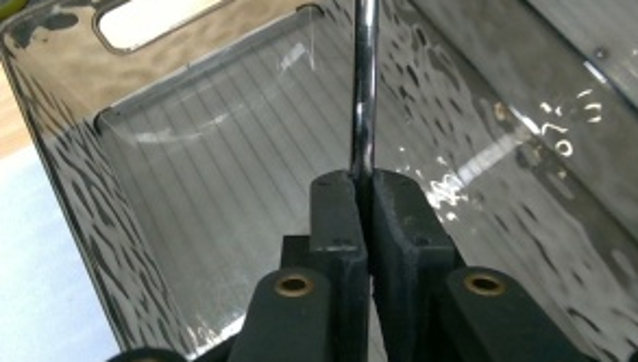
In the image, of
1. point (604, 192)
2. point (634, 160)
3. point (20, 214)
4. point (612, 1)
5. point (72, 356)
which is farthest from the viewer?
point (612, 1)

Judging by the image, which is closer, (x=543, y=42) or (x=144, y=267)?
(x=543, y=42)

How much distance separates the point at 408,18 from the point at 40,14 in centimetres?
15.7

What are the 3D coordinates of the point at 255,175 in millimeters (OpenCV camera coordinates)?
(-32, -3, 244)

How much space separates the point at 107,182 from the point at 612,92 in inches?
8.71

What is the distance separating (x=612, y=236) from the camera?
6.00 inches

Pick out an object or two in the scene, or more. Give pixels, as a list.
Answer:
- rod [362, 46]

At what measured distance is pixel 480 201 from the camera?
22.6 cm

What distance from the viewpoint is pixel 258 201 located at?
9.39 inches

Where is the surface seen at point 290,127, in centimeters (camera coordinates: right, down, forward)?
(-1.5, -2.9, 25.3)

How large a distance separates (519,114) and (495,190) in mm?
51

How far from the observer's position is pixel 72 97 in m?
0.245

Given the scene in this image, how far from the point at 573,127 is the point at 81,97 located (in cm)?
24.0

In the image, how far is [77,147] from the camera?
0.705 ft

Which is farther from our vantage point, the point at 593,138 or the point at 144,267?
the point at 144,267

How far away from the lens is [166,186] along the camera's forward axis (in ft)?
0.807

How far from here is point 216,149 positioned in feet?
0.825

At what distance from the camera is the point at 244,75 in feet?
0.882
